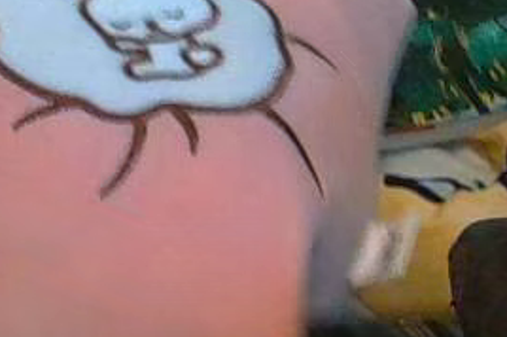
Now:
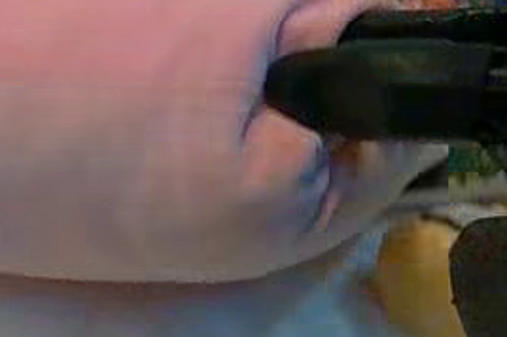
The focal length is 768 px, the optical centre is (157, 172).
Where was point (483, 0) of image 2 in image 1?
out of view
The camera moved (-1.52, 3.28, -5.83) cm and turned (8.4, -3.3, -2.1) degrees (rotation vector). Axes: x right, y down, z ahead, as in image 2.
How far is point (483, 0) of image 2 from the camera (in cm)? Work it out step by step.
In image 1: out of view, so can't triangulate
Depth by eye ≈ 53.7 cm
